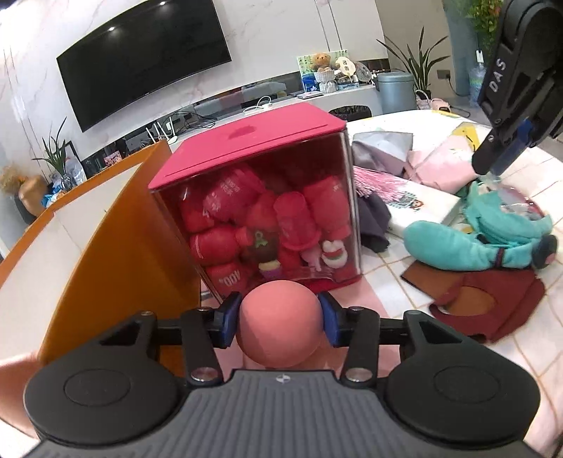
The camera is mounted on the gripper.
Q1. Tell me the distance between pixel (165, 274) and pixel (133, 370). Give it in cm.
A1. 11.8 cm

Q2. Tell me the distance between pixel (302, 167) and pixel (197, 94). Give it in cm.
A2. 183.2 cm

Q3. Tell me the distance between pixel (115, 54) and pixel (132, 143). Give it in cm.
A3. 71.7 cm

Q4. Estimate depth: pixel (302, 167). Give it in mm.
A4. 145 mm

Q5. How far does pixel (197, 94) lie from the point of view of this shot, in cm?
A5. 158.7 cm

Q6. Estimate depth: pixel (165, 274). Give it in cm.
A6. 16.5 cm

